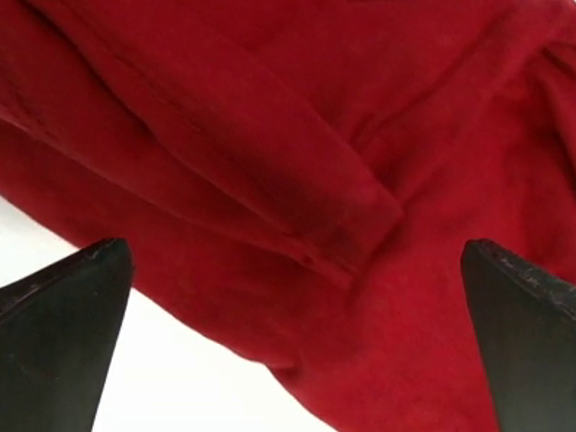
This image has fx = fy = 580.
The camera sees the point at <200, 300> at a depth of 7.1 inches.
For the point at <519, 409> versus the point at <112, 229>, closer to the camera is the point at <519, 409>.
The point at <246, 180> has a depth from the camera of 5.8 inches.
From the lens, the point at <319, 362> is about 7.5 inches away.
From where the picture was taken, the point at <547, 75> is about 6.9 inches away.
